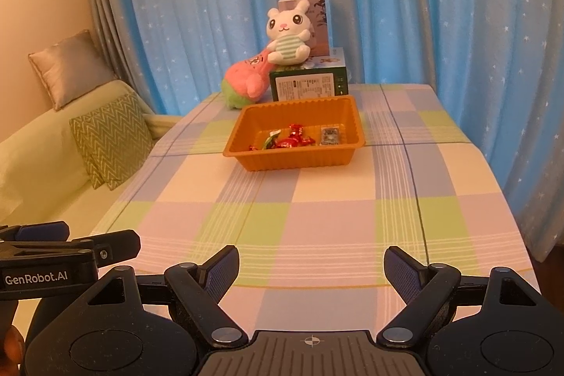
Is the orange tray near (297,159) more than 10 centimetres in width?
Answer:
Yes
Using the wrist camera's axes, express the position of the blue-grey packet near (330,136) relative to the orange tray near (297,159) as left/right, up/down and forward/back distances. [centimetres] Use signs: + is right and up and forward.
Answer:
(6.8, 5.4, 6.1)
